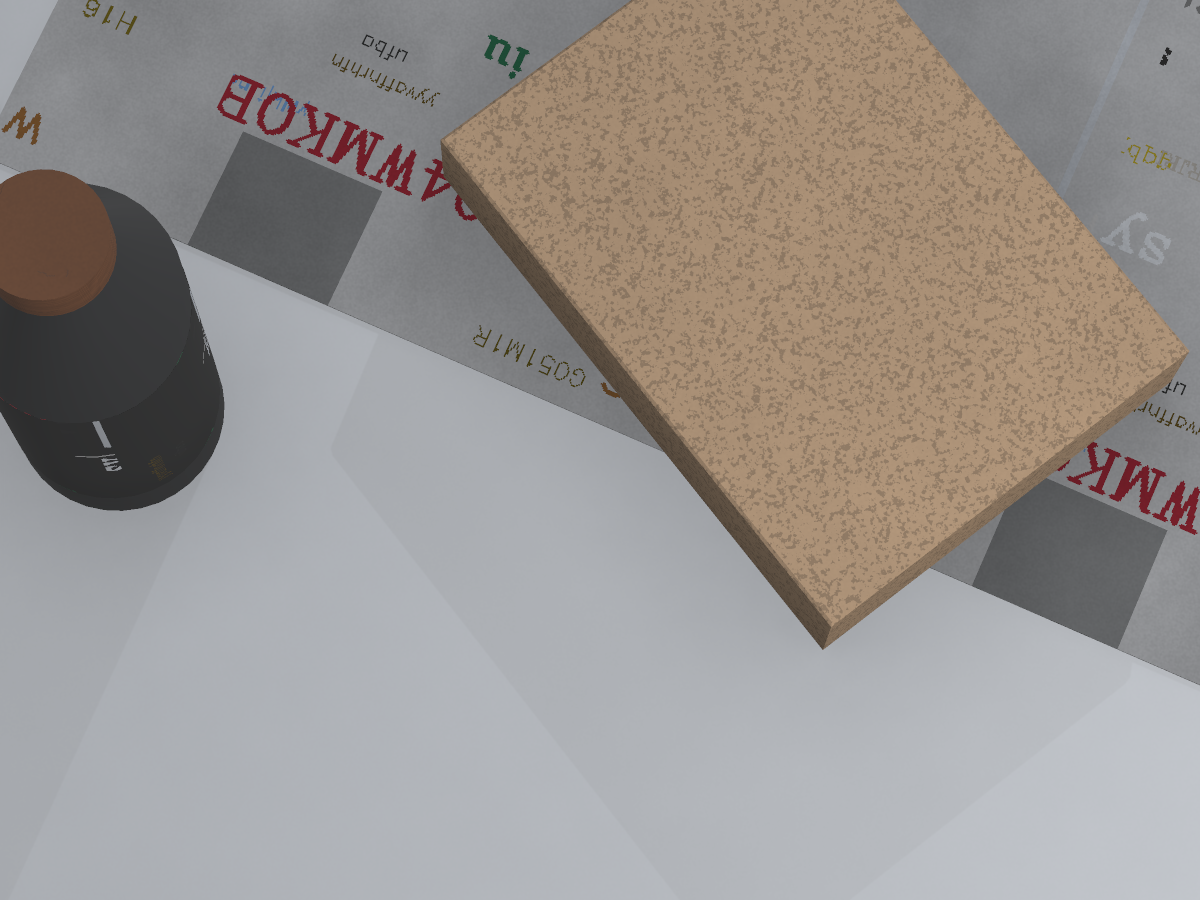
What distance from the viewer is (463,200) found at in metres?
1.018

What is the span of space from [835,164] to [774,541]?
0.099 meters

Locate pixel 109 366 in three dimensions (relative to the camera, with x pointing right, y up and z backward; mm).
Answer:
(-112, 19, -886)

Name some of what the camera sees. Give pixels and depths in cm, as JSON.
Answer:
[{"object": "bottle", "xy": [101, 345], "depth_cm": 88.0}]

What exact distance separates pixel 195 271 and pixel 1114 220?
0.791 feet

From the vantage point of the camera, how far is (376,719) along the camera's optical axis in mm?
988

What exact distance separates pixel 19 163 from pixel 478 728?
0.632 ft

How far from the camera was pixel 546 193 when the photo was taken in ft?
3.235

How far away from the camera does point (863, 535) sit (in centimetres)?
96.6

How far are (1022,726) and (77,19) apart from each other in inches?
12.21

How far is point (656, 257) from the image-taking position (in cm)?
98.2

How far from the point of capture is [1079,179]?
1023 mm

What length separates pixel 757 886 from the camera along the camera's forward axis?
0.979m

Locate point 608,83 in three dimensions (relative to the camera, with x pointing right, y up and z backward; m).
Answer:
(0.002, 0.094, -0.993)

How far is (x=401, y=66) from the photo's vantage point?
102.8cm
